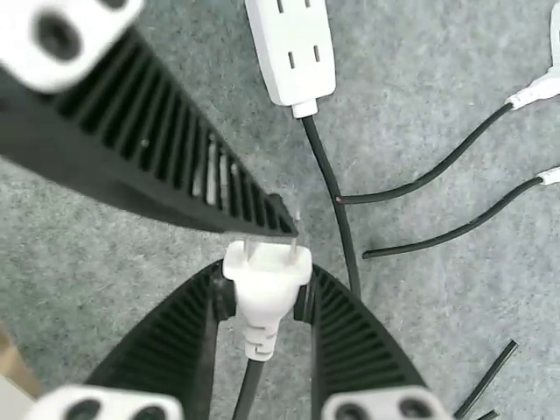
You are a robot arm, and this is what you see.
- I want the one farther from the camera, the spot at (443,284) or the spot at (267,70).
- Farther: the spot at (443,284)
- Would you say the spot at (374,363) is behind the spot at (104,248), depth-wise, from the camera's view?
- Nope.
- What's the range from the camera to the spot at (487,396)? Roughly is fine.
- It's 30 cm away.
